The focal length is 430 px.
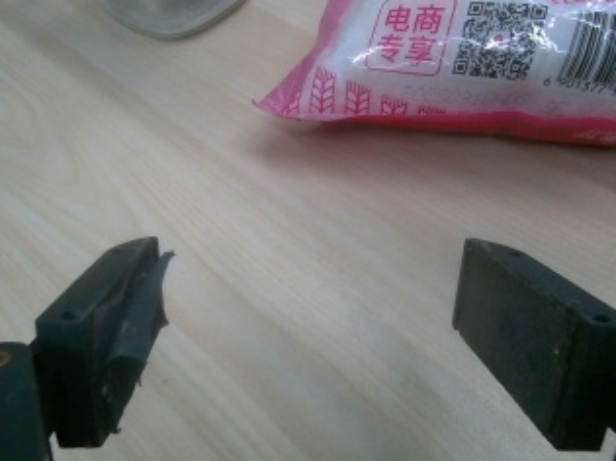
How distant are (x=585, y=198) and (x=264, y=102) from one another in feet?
0.389

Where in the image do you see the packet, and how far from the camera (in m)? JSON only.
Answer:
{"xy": [501, 57], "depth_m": 0.135}

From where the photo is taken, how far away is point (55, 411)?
0.061 metres

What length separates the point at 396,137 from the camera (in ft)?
0.560

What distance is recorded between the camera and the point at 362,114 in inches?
6.00

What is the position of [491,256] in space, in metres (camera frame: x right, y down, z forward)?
(0.035, 0.005, 0.086)

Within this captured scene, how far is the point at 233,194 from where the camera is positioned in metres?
0.157

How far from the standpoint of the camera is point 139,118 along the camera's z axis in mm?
177

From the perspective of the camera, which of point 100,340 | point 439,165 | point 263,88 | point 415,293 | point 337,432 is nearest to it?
point 100,340

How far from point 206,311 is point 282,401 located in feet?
0.120

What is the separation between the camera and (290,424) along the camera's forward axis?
11.8 cm

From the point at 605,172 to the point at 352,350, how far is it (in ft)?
0.374

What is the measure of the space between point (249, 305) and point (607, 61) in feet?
0.422

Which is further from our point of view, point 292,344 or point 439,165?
point 439,165

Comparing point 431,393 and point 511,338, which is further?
point 431,393

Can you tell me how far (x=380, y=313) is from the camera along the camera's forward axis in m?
0.135

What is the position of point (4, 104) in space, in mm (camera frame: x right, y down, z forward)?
(-139, -58, 182)

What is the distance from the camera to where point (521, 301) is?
7.8 cm
